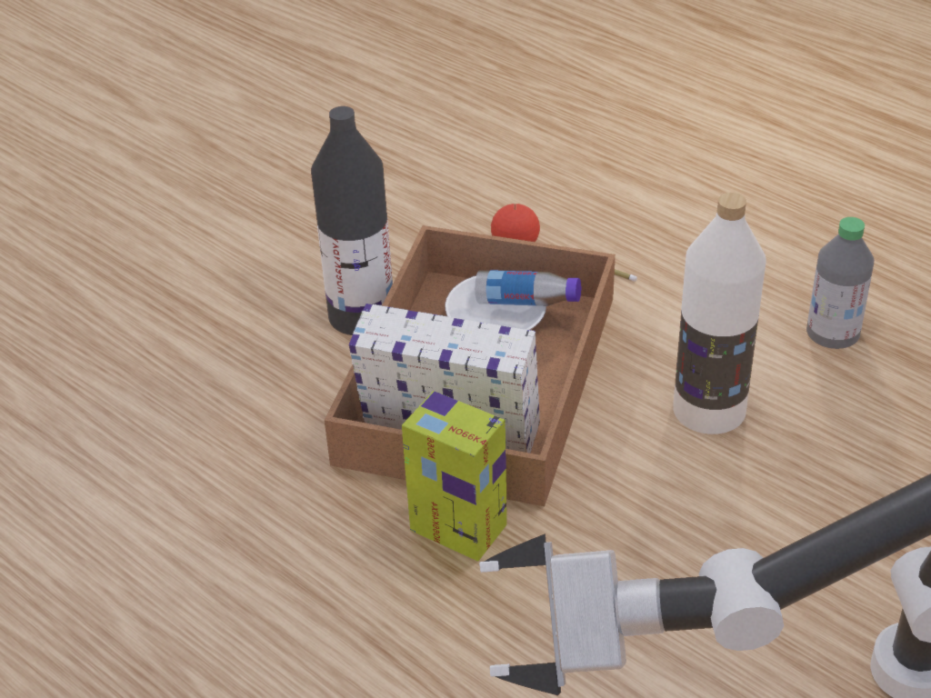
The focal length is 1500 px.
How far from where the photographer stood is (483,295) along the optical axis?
1.911 m

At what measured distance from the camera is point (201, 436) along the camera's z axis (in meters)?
1.810

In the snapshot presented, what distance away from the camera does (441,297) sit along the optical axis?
198.7cm

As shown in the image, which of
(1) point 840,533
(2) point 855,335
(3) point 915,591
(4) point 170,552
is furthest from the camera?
(2) point 855,335

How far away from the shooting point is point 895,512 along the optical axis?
1.314 m

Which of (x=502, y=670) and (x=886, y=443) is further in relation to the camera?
(x=886, y=443)

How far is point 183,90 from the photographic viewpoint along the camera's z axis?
239.7 cm

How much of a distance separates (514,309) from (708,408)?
1.046 ft

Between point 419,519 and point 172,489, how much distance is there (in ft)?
0.994

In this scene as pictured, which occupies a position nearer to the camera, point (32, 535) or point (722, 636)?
point (722, 636)

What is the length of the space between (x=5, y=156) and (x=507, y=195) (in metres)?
0.770

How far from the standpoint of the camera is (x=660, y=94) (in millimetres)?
2345

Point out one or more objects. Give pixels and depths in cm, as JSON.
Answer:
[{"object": "bottle", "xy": [841, 287], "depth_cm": 182.8}]

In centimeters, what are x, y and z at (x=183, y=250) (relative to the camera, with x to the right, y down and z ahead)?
(-39.2, -13.7, 208.5)

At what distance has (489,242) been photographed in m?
1.965

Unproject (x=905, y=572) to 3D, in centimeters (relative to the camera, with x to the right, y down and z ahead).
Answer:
(42.2, 21.4, 144.1)

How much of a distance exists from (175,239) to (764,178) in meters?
0.848

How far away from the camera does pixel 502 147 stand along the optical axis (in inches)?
88.57
